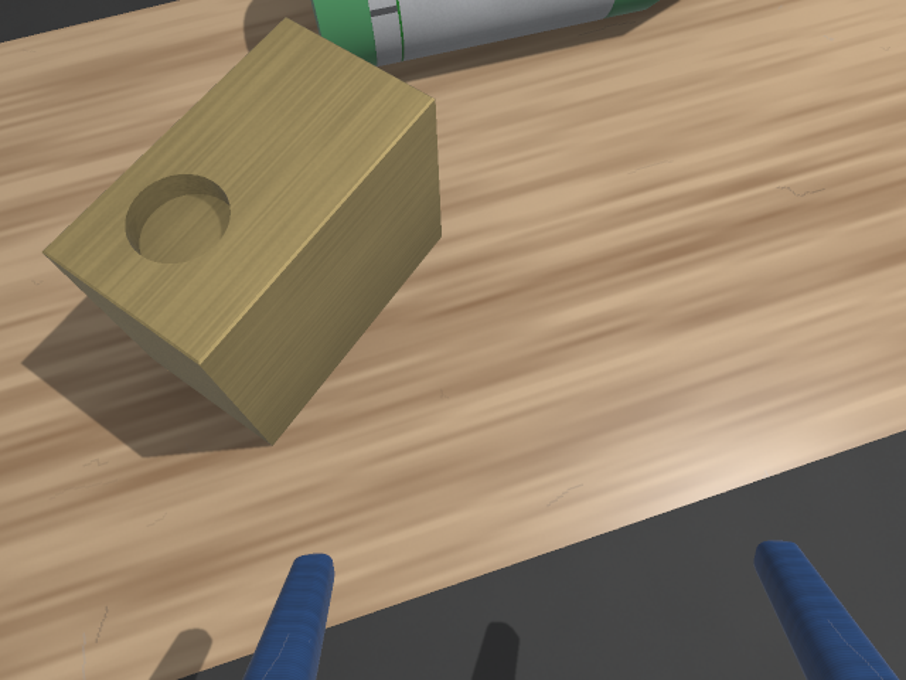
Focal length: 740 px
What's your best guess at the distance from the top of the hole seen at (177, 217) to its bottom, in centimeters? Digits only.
0.7
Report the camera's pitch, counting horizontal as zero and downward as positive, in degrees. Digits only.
67
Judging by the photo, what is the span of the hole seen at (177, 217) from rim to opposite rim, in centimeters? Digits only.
2.2
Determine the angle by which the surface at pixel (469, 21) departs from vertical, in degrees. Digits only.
0
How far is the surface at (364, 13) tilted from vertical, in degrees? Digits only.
22
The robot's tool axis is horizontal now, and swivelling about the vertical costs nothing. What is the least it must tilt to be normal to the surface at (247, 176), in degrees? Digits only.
90
